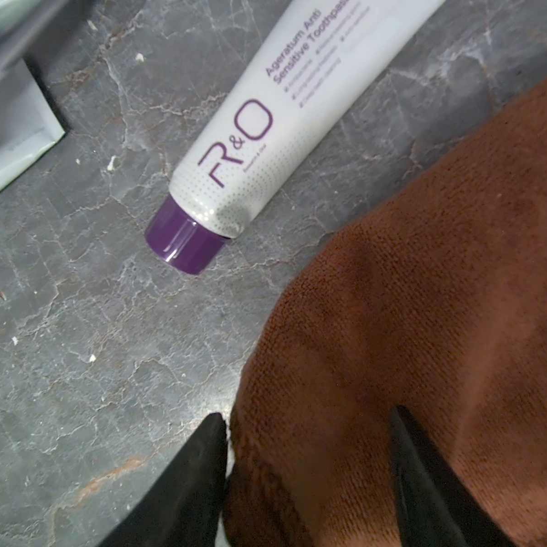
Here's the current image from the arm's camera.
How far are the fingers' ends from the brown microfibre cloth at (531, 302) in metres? The distance separating the brown microfibre cloth from the fingertips is 0.084 m.
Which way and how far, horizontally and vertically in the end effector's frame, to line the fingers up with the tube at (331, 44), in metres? Aligning the claw with the tube at (331, 44) in the gripper's frame takes 0.008 m right and 0.104 m up.
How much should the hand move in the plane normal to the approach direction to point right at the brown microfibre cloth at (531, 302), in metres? The alignment correction needed for the brown microfibre cloth at (531, 302) in the gripper frame is 0.074 m right and 0.033 m up.
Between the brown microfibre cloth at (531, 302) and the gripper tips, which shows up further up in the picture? In the picture, the brown microfibre cloth at (531, 302) appears further up.
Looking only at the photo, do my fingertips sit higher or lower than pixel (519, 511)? The fingertips are higher in the photo.
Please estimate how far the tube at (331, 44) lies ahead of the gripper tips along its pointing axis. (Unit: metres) Only counting the approach direction, the tube at (331, 44) is forward of the fingertip plane by 0.062 m.
